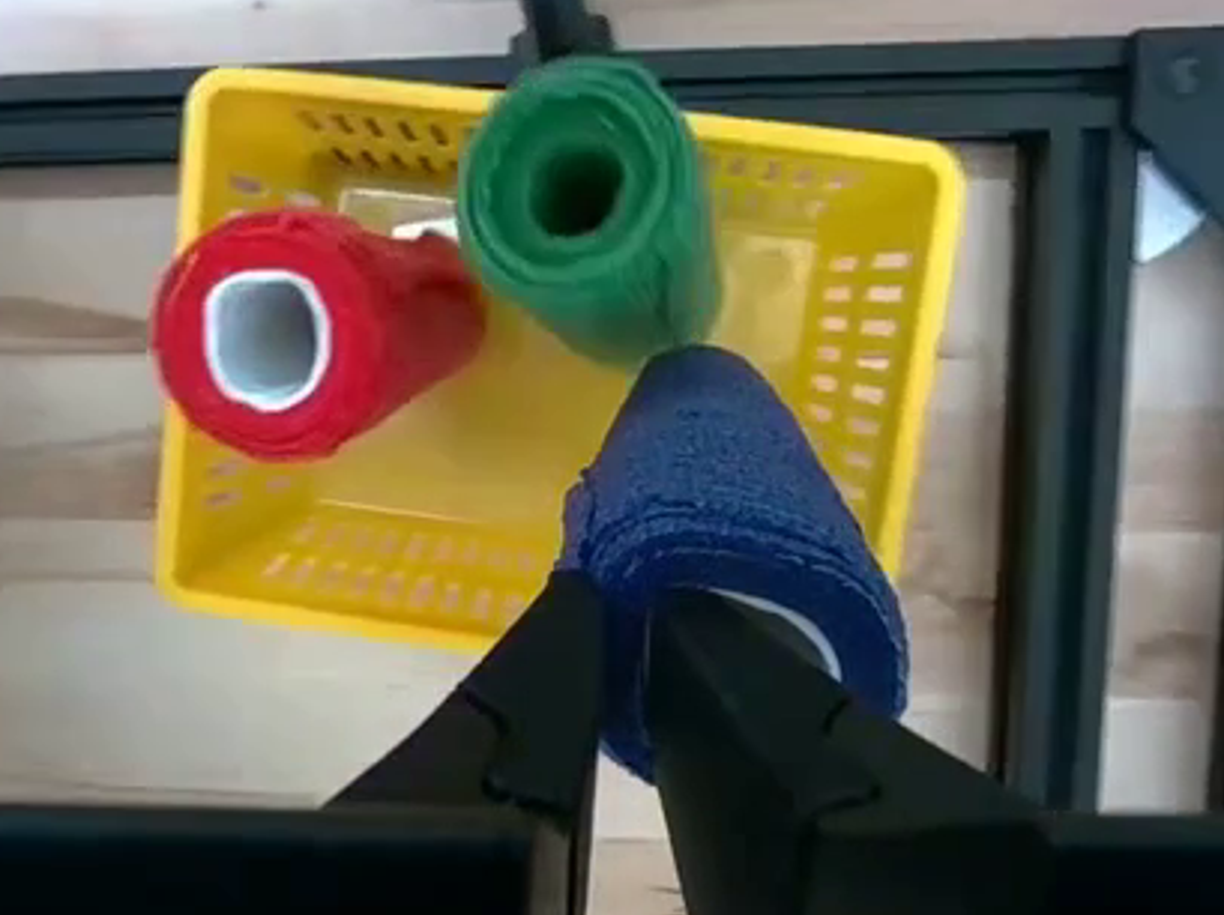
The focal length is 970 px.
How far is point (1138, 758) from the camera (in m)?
0.247
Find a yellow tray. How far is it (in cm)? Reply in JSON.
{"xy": [387, 542], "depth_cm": 24.2}
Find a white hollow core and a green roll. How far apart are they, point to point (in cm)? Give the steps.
White hollow core: at (267, 318), depth ~ 15.5 cm
Green roll: at (632, 249), depth ~ 14.3 cm
Gap across the image ~ 5.8 cm
Depth gap = 15.5 - 14.3 = 1.2 cm
Distance = sqrt(gap across the image**2 + depth gap**2) = sqrt(5.8**2 + 1.2**2) = 5.9 cm
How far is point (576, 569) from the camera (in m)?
0.104
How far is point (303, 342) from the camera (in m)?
0.160
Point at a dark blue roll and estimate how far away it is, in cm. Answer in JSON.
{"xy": [704, 509], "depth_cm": 10.1}
